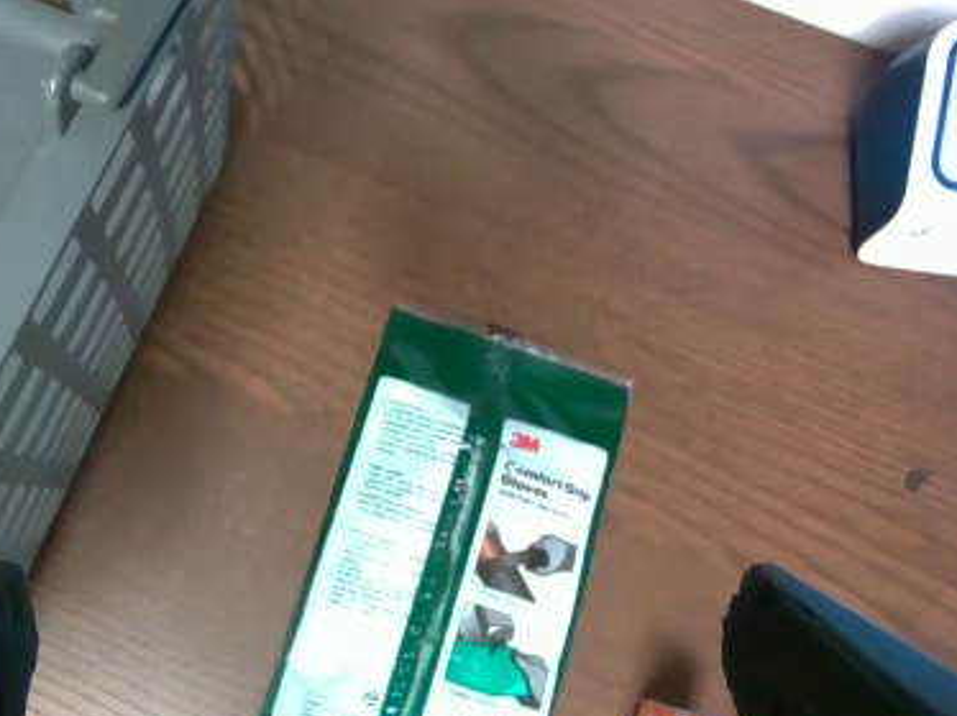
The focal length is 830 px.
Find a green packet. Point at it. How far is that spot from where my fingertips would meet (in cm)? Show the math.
Where the fingertips would meet: pixel (366, 609), depth ≈ 9.5 cm
Green packet: pixel (423, 668), depth ≈ 40.3 cm
Forward = object depth − fingertip depth = 40.3 − 9.5 = 30.8 cm
Right of the fingertips ≈ 2.5 cm
Down from the fingertips ≈ 13.8 cm
Straight-line distance = √(forward² + right² + down²) = √(30.8² + 2.5² + 13.8²) = 33.8 cm
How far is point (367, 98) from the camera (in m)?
0.493
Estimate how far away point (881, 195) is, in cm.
46.8
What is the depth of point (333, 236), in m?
0.469
